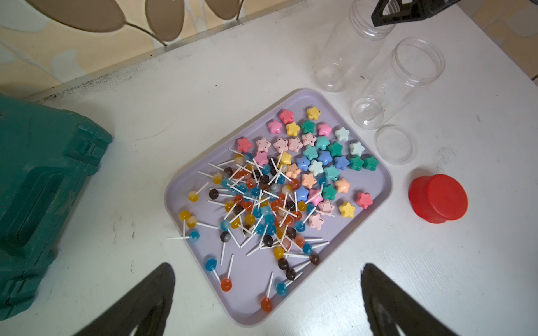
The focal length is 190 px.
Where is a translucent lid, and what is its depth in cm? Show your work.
Location: (396, 147)
Endpoints: (377, 133), (413, 158)
Apparent span = √((413 − 377)² + (158 − 133)²) = 44 px
Actual span ≈ 7.2 cm
Distance = focal length × actual span / apparent span = 190 × 7.2 / 44 = 31.1 cm
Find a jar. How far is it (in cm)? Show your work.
Location: (356, 41)
Endpoints: (332, 31), (371, 60)
Apparent span = √((371 − 332)² + (60 − 31)²) = 49 px
Actual span ≈ 7.3 cm
Distance = focal length × actual span / apparent span = 190 × 7.3 / 49 = 28.3 cm
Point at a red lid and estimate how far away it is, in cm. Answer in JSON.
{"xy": [445, 191], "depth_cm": 28.0}
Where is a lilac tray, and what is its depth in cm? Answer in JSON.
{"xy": [251, 270], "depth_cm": 26.3}
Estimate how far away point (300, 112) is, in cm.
33.3
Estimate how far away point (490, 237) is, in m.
0.295
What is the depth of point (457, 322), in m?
0.261
